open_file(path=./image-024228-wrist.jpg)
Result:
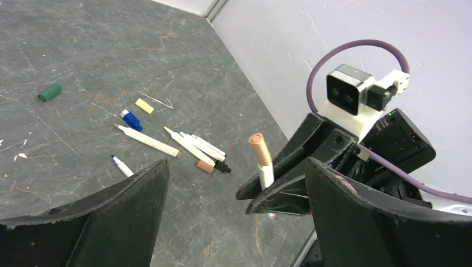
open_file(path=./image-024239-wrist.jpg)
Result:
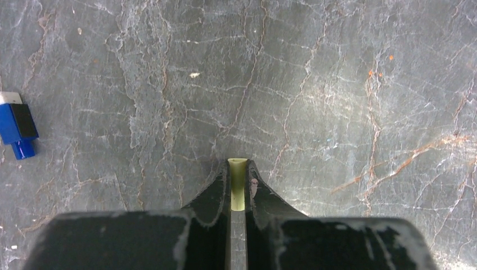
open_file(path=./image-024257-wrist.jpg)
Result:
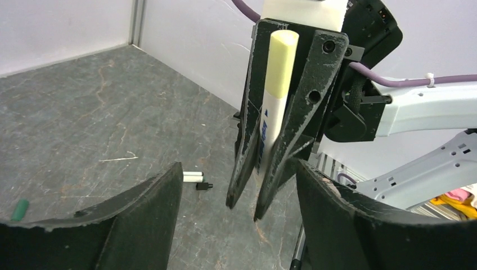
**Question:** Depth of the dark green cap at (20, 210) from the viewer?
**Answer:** 13.7 inches, roughly.

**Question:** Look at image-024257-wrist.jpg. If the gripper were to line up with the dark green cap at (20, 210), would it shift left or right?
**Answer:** Hmm, left.

